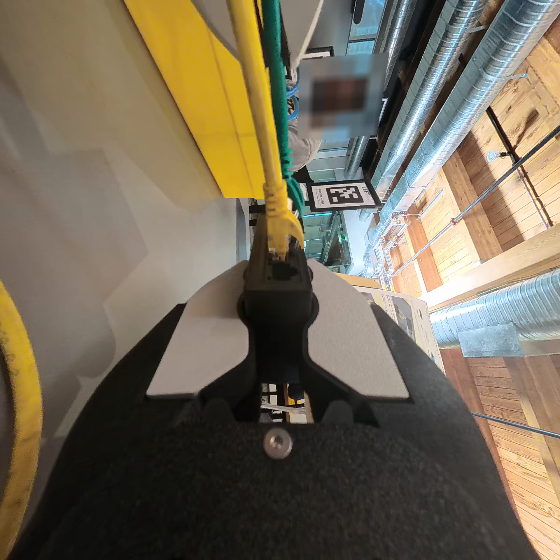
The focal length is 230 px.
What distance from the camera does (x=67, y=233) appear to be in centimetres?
10.1

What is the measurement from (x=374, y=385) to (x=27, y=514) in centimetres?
12.0

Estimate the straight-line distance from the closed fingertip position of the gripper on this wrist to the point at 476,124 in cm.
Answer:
445.2

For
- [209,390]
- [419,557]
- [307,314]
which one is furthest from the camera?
[307,314]

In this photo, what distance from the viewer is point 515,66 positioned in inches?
84.88

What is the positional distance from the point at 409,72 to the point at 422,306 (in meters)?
5.195

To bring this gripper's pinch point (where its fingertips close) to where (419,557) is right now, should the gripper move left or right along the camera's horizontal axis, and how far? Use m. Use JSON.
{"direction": "right", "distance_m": 0.023}

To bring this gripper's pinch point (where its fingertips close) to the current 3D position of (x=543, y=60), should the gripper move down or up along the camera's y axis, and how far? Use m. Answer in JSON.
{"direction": "up", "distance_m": 2.000}

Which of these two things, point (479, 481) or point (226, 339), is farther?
point (226, 339)

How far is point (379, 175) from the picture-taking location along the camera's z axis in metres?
4.544

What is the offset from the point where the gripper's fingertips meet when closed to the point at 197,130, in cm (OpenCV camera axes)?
(-8.7, -15.0, 10.7)

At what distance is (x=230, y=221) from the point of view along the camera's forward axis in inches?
17.15

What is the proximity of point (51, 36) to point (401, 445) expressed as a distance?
0.194 metres

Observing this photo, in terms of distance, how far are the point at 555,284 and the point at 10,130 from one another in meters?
2.487

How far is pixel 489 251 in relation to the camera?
2.908 meters

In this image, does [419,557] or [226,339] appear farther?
[226,339]

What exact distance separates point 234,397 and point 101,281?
0.308ft

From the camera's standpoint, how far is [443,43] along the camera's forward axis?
8.540 feet

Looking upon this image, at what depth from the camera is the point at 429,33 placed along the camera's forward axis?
336.6 cm

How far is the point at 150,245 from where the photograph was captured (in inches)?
6.46

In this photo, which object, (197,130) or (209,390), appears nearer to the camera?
(209,390)

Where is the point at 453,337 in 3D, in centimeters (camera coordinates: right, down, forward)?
(196.0, 64.5, 265.6)

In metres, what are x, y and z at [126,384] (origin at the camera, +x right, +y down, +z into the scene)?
(-0.042, 0.028, 0.064)

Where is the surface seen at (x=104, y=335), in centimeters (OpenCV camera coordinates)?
(-8.7, 2.8, 11.6)

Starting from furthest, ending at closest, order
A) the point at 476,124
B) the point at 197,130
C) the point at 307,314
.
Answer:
the point at 476,124
the point at 197,130
the point at 307,314

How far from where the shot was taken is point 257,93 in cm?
6.7

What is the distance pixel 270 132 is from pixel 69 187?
0.096 metres
